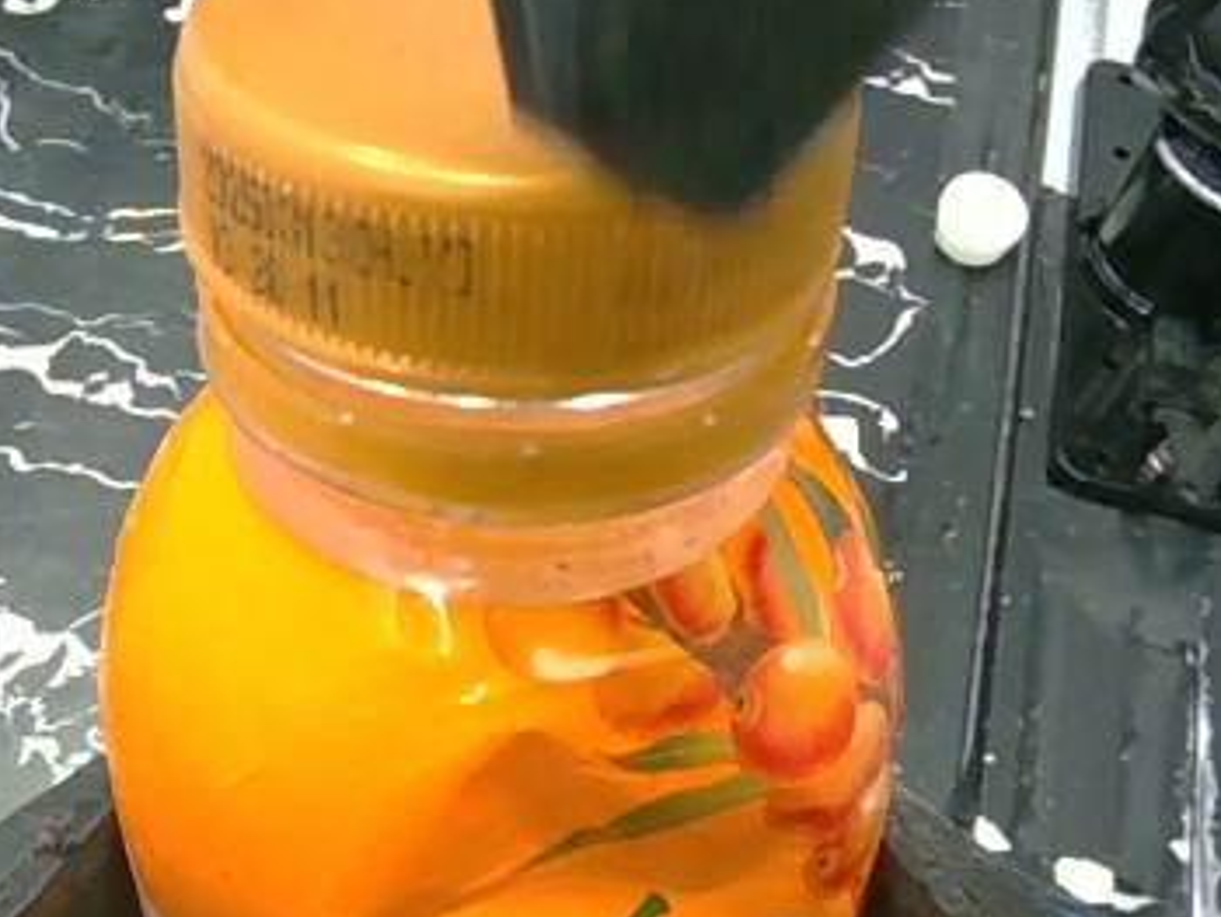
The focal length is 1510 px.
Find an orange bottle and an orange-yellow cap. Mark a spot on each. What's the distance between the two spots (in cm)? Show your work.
Orange bottle: at (507, 681), depth ≈ 9.3 cm
Orange-yellow cap: at (518, 346), depth ≈ 7.8 cm
Offset in the image plane ≈ 1.8 cm
Depth offset = 9.3 - 7.8 = 1.5 cm
Total distance = √(offset in the image plane² + depth offset²) = √(1.8² + 1.5²) = 2.3 cm
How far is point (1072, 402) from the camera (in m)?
0.493
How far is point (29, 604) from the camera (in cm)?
42.7
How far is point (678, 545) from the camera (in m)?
0.092
